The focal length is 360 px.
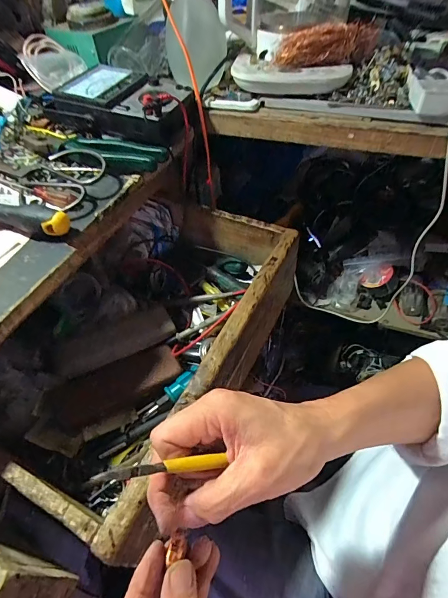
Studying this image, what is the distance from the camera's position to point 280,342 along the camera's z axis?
3.297 feet

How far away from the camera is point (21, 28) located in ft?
1.991

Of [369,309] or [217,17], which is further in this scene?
[369,309]

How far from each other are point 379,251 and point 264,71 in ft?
1.502

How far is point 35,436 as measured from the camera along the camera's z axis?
40.1 centimetres

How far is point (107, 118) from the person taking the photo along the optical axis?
474 mm

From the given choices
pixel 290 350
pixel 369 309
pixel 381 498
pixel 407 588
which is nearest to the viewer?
pixel 407 588

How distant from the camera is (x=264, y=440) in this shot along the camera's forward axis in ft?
0.758

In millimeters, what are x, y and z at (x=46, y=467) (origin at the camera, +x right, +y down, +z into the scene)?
(-192, 182, 391)

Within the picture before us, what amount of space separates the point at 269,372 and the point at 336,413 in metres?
0.774

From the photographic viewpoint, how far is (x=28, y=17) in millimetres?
616

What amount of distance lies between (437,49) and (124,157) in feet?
1.468

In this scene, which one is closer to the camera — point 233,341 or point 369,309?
point 233,341

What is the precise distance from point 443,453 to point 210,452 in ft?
0.700

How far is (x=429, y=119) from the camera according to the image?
1.437ft

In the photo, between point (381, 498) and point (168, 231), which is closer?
point (381, 498)

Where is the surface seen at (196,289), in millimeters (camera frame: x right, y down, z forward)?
(-40, -13, 532)

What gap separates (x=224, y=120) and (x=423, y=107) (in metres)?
0.259

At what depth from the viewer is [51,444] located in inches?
15.71

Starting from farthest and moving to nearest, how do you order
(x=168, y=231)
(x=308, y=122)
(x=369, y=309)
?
(x=369, y=309) → (x=168, y=231) → (x=308, y=122)

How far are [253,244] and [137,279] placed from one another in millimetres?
183

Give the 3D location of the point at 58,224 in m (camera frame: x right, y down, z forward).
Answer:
(-0.165, -0.075, 0.361)

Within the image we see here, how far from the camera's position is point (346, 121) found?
0.479 meters
